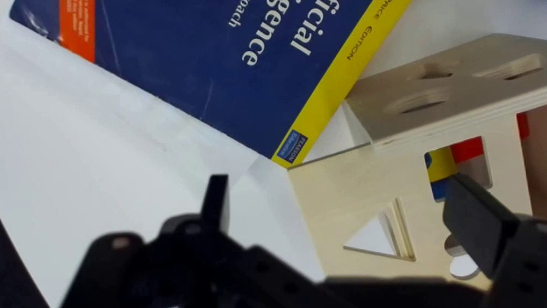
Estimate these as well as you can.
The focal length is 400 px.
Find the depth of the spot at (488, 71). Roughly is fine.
Its depth is about 27 centimetres.
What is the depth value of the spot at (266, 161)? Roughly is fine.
I'd estimate 38 centimetres.
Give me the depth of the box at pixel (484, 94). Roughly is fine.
24 centimetres from the camera.
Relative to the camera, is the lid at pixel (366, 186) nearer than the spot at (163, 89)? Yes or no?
yes
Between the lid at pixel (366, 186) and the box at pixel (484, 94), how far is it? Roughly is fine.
approx 9 centimetres
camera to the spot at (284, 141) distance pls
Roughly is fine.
32 centimetres.
